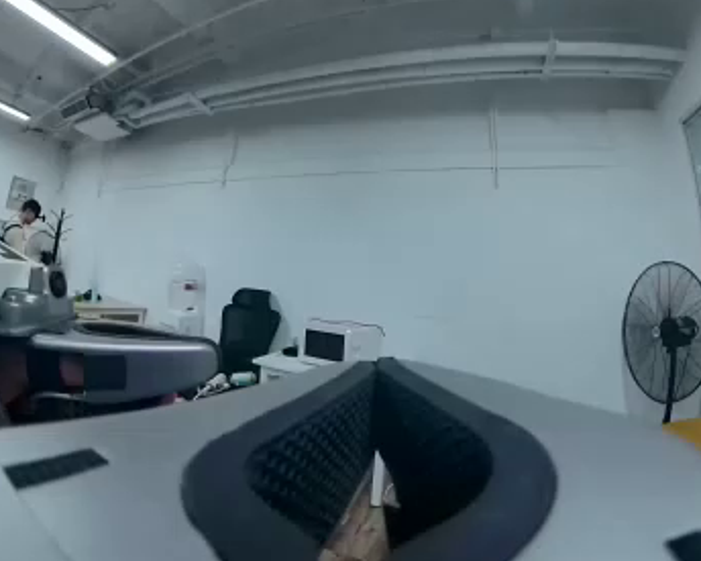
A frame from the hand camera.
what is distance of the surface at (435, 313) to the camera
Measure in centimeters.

222.4 cm

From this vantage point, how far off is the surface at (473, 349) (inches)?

83.6 in

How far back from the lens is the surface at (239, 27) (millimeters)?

2472 mm

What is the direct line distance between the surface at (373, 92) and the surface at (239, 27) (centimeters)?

167.2 cm

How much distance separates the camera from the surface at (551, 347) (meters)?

1.933 m

